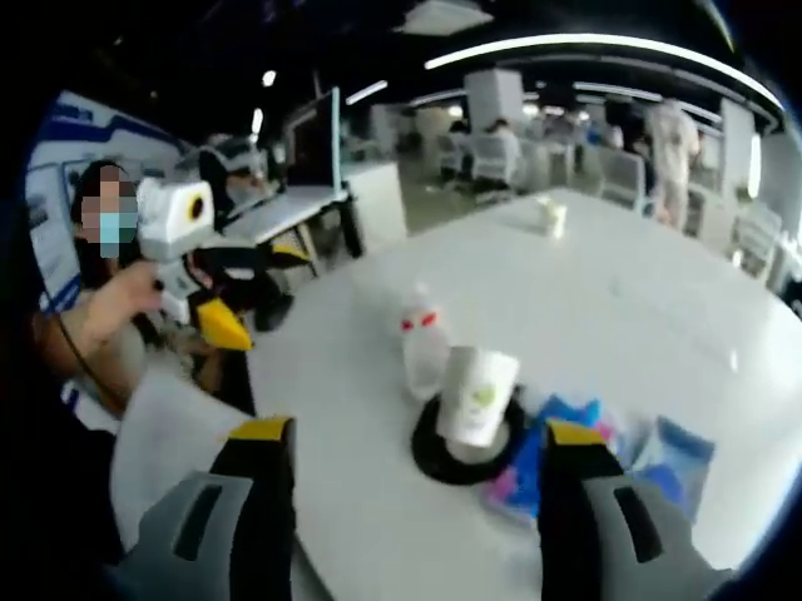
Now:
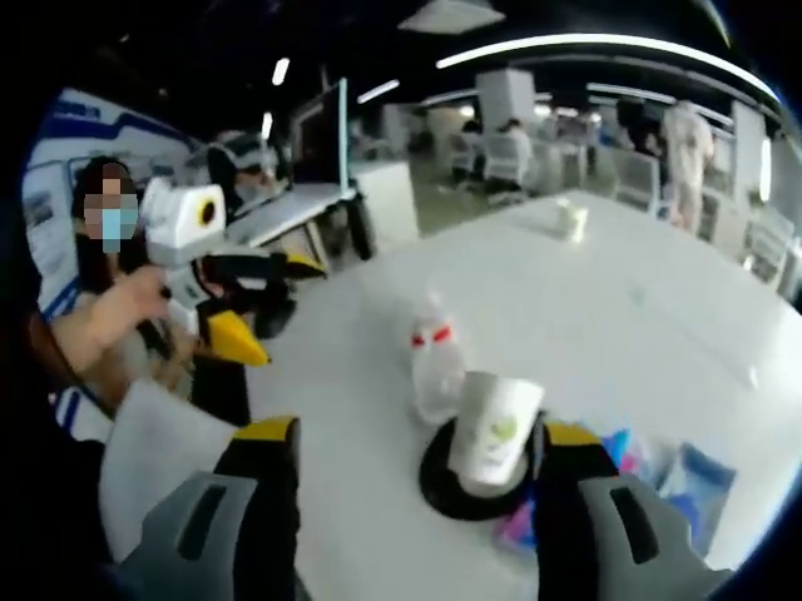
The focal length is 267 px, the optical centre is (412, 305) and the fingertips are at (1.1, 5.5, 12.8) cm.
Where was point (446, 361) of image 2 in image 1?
[433, 343]
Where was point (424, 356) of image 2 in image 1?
[413, 339]
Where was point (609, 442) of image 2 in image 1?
[583, 414]
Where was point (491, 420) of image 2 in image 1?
[472, 387]
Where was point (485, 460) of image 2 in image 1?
[468, 423]
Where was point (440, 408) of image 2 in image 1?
[428, 385]
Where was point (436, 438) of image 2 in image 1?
[425, 411]
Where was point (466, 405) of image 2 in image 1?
[450, 376]
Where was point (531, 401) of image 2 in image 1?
[509, 371]
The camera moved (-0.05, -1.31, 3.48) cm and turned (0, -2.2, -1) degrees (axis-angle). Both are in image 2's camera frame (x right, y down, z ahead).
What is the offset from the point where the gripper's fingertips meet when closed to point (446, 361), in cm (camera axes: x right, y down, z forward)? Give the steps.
In image 1: (433, 343)
Lens distortion: too large to triangulate
Estimated depth ≈ 25.6 cm
Right of the camera = (x - centre x) * depth / focal length = (446 - 412) * 25.6 / 267 = 3.3 cm
Down from the camera = (y - centre y) * depth / focal length = (361 - 305) * 25.6 / 267 = 5.4 cm
From the fingertips = (right, down, depth) - fingertips = (3.3, 5.4, 25.6) - (1.1, 5.5, 12.8) = (2.2, -0.1, 12.8) cm
Between the fingers? no
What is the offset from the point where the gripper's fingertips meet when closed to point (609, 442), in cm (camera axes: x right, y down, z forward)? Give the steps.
In image 1: (583, 414)
Lens distortion: too large to triangulate
Estimated depth ≈ 16.1 cm
Right of the camera ≈ 17.1 cm
Down from the camera ≈ 11.9 cm
From the fingertips = (right, down, depth) - fingertips = (17.1, 11.9, 16.1) - (1.1, 5.5, 12.8) = (16.0, 6.4, 3.3) cm
Between the fingers? no
